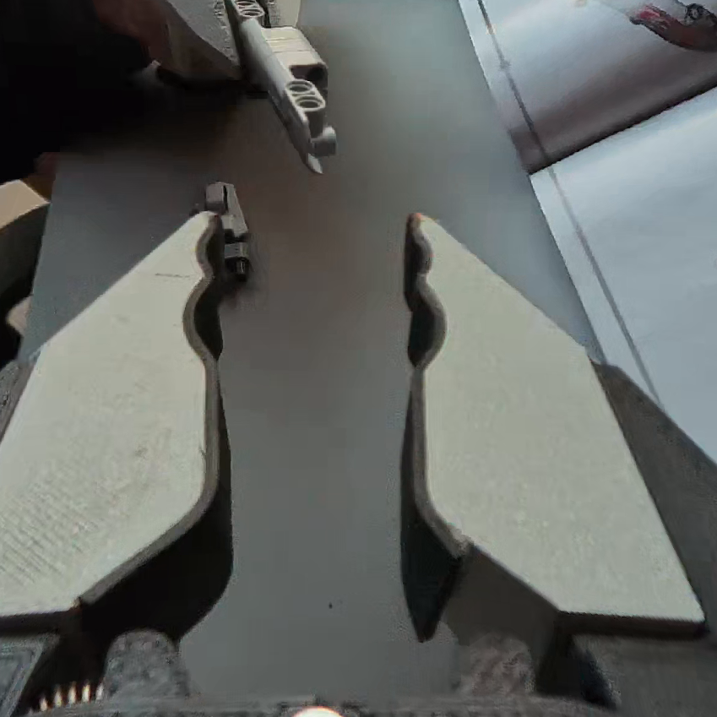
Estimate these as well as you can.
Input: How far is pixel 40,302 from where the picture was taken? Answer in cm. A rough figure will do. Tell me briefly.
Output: From the lens, pixel 40,302 is about 32 centimetres away.
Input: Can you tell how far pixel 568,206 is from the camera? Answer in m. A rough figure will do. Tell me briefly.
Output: From the lens, pixel 568,206 is about 0.18 metres away.
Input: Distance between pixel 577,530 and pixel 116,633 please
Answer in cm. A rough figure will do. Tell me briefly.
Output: Straight-line distance, pixel 577,530 to pixel 116,633: 5 centimetres.
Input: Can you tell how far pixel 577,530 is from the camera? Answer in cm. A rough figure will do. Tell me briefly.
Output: Seen from the camera, pixel 577,530 lies at a depth of 7 centimetres.
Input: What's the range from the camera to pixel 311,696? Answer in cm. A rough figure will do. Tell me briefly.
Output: The range from the camera to pixel 311,696 is 17 centimetres.
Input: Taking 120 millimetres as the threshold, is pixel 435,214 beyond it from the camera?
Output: Yes.
